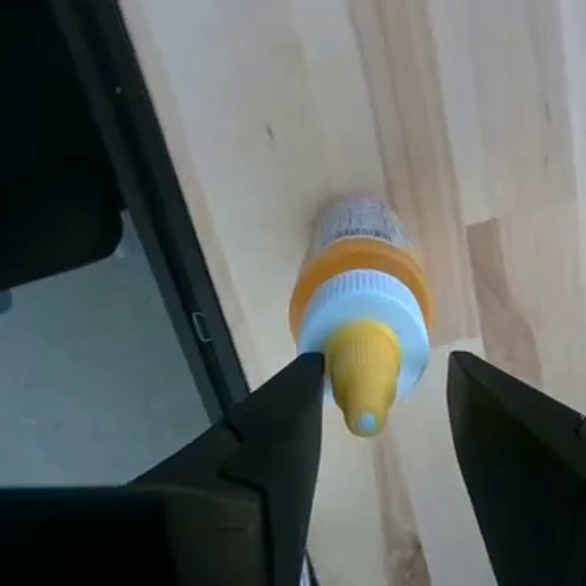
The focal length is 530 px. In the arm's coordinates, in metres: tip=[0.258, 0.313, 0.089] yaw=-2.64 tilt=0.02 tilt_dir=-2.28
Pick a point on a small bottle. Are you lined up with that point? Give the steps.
Small bottle: at (360, 300)
Spot straight below the gripper: (397, 380)
Offset right in the picture: about -0.007 m
Offset up in the picture: about 0.013 m
Picture right, in the arm's axes = (cos(yaw), sin(yaw)) = (cos(-2.64), sin(-2.64)) = (-0.877, -0.481)
Picture up, in the arm's axes = (-sin(yaw), cos(yaw)) = (0.481, -0.877)
Move = offset right * picture right + offset up * picture up = -0.007 * (-0.877, -0.481) + 0.013 * (0.481, -0.877) = (0.012, -0.008) m
Target = tip + move = (0.258, 0.313) + (0.012, -0.008) = (0.270, 0.305) m
Length of the move = sqrt(0.012^2 + (-0.008)^2) = 0.014 m
Lined up (within 0.02 m)? 0.014 < 0.02, so yes
